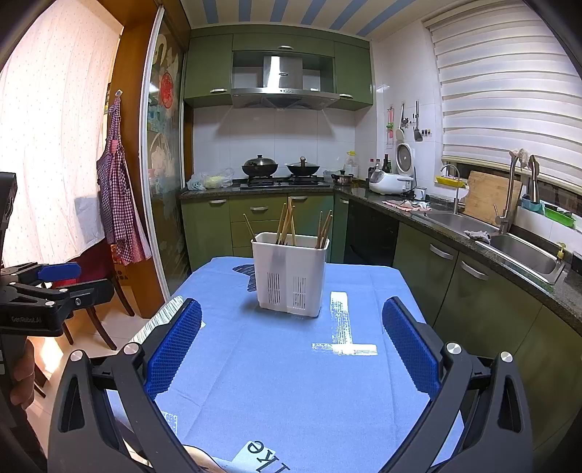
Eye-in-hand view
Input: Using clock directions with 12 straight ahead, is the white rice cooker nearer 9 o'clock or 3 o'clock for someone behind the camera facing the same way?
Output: 3 o'clock
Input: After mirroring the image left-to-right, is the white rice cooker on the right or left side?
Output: Left
